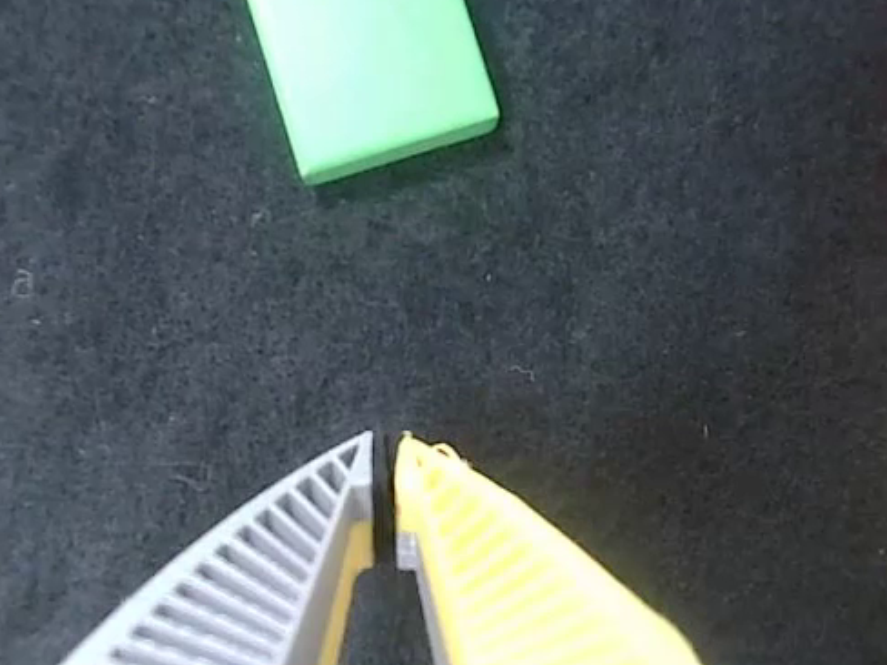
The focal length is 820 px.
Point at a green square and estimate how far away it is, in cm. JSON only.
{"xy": [375, 55], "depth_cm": 15.2}
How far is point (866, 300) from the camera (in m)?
0.156
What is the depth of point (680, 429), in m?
0.156
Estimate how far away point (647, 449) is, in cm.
15.5
